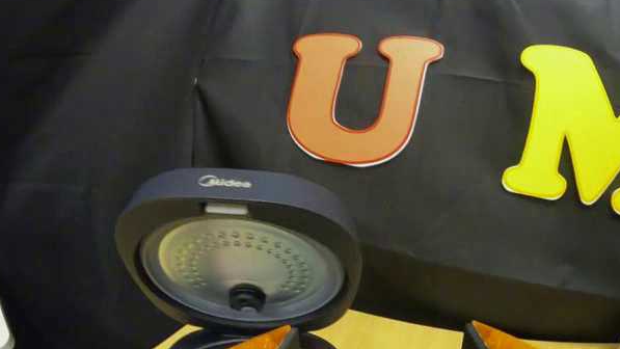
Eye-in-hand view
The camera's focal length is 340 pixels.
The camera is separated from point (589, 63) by 33.4 centimetres.
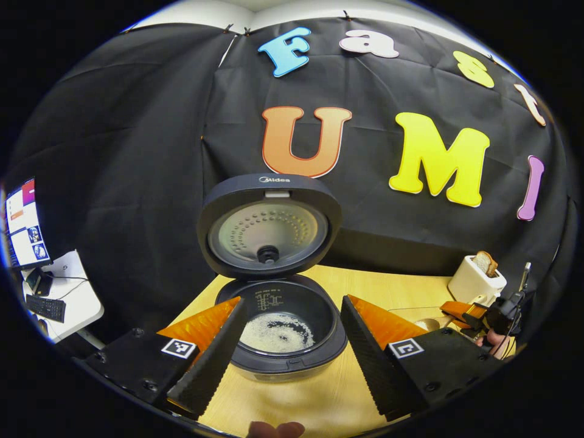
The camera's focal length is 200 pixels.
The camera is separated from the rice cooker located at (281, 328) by 33.1 centimetres.
